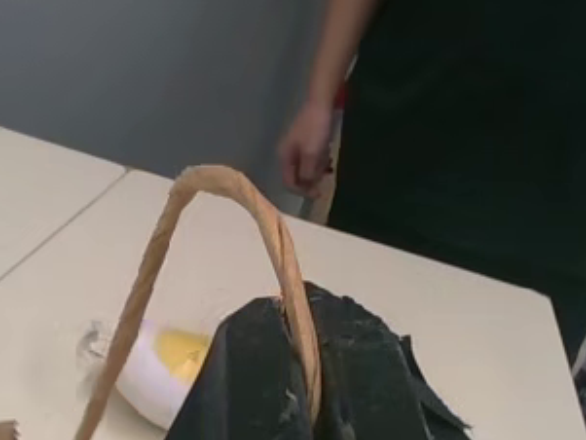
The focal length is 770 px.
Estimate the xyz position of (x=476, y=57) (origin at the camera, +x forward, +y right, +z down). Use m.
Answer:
(0.852, 0.194, -0.174)

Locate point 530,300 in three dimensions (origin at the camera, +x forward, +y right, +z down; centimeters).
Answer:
(72.1, 21.6, 7.5)

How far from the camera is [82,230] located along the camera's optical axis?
0.586 m

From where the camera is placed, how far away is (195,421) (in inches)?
2.69

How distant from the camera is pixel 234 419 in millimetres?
65

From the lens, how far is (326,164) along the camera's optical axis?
3.184 feet

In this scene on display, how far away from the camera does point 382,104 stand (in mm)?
898

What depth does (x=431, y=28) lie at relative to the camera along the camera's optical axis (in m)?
0.863

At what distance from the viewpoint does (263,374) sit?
7.1cm

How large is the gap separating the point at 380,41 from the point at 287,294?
0.849 meters

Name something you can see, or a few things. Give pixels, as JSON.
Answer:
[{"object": "dark shirt", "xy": [563, 24]}]

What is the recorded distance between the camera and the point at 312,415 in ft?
0.229
